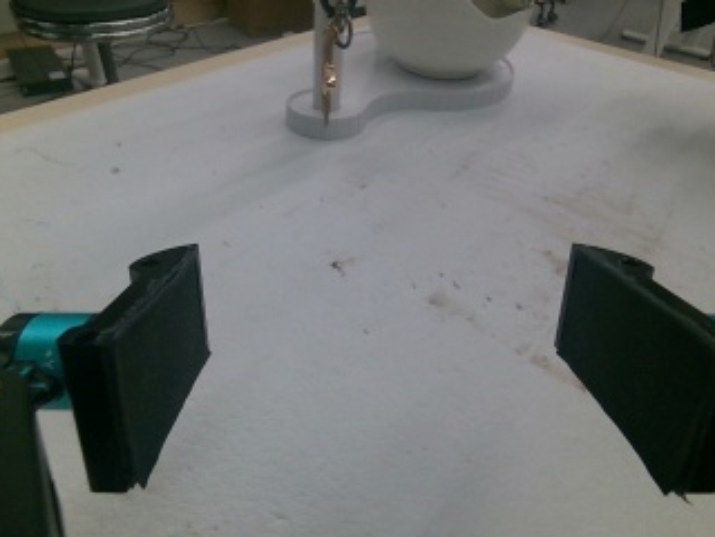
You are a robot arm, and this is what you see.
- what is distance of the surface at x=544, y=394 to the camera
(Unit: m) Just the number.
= 0.192
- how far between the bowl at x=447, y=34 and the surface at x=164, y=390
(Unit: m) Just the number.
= 0.352
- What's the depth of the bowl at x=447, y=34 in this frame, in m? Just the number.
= 0.361
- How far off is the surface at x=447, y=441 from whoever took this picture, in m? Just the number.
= 0.173
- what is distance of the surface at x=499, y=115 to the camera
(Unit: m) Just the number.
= 0.400
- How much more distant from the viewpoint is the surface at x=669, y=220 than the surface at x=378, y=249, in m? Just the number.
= 0.048
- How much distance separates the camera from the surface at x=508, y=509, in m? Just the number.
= 0.157
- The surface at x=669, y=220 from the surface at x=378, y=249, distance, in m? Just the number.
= 0.186
